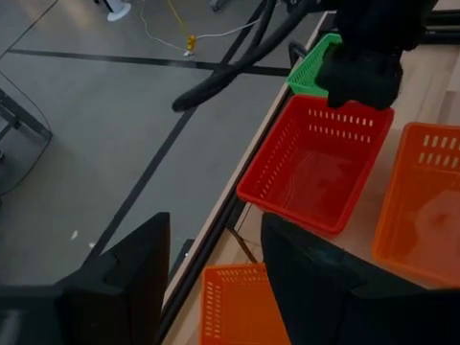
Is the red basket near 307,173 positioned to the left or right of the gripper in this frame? Relative to my fingers, the red basket near 307,173 is on my right.
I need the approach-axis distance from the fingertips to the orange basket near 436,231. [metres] Depth-wise, along the approach, the orange basket near 436,231 lies in front of the fingers by 0.162m.
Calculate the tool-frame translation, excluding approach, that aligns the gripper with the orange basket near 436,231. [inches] In the end effector's frame, pointing the fingers straight at the orange basket near 436,231 calls for a shift of 8.8in to the right and 3.8in down.
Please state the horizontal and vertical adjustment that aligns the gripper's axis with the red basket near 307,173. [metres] Aligning the claw with the red basket near 307,173 in the end effector's frame takes 0.129m to the right and 0.073m down.
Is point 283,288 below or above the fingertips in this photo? Point 283,288 appears below the fingertips in the photo.
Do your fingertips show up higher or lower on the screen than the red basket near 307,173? The fingertips are lower in the image.
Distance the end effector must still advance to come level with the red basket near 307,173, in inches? The forward distance from the fingertips along the gripper's axis to the red basket near 307,173 is 10.3in.
